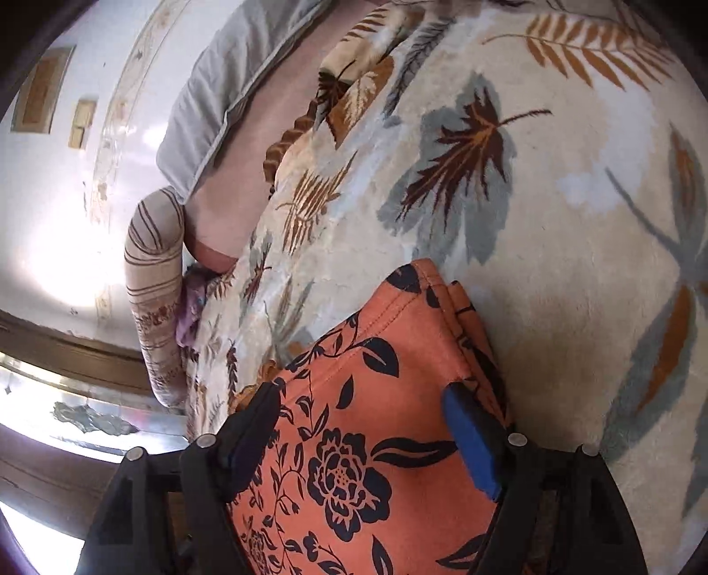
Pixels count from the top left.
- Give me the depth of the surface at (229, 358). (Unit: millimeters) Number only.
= 452
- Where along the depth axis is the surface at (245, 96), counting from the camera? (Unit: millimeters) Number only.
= 321
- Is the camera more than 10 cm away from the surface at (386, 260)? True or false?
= True
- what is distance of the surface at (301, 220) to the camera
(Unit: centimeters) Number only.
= 32.7
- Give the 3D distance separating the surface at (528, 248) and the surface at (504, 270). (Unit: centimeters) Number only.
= 1.6
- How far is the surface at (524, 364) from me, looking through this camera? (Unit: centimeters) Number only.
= 10.2
